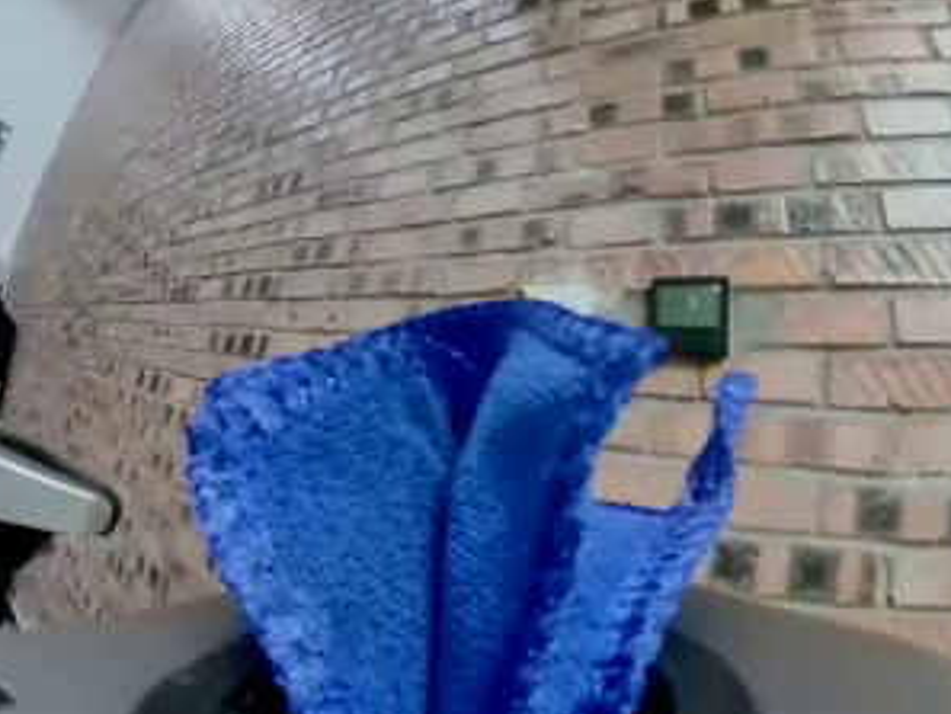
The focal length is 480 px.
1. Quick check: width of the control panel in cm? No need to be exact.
10 centimeters
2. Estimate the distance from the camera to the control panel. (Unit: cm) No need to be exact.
53 centimeters
